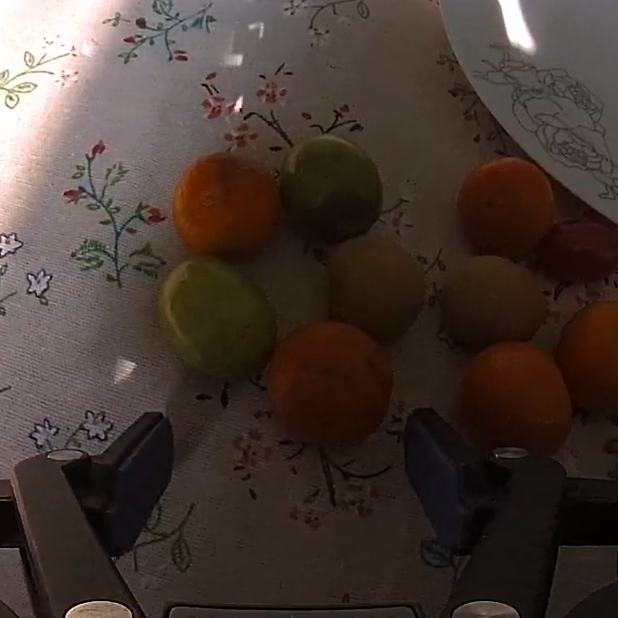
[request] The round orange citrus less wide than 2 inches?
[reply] Yes.
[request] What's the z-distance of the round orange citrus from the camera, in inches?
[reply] 6 inches.
